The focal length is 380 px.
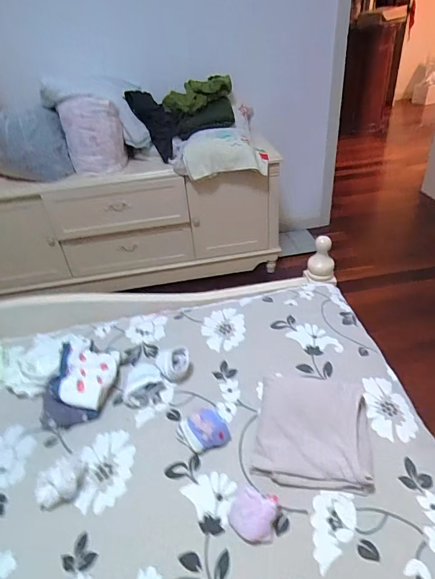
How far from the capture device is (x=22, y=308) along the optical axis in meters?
1.015

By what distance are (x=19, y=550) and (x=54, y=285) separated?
1.393m

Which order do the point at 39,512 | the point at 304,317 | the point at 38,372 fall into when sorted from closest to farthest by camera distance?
the point at 39,512 < the point at 38,372 < the point at 304,317

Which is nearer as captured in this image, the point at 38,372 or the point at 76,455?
the point at 76,455

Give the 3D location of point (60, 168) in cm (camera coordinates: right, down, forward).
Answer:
(-63.9, -49.1, 154.5)

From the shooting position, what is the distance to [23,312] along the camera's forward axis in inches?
40.22

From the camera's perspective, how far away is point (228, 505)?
0.635m

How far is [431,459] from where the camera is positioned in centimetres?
67.1

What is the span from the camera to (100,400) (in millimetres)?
777

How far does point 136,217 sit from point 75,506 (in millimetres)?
1259

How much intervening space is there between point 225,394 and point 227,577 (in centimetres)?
31.7

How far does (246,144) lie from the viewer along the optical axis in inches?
62.97

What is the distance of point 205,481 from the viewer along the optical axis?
2.195ft

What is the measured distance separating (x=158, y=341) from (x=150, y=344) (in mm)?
20

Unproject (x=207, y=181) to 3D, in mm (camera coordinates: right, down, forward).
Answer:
(-44, -462, 1626)

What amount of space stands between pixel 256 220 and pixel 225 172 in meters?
0.322

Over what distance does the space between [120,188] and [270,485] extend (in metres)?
1.316

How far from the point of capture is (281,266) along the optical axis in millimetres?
2069

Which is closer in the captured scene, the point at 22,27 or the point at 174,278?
the point at 22,27

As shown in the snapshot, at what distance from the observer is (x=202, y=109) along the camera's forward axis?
1.640 m

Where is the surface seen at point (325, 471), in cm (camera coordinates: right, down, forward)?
(18.1, 30.6, 63.8)

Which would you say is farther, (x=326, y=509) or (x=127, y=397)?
(x=127, y=397)

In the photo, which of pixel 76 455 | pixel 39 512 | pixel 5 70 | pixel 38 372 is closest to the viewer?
pixel 39 512
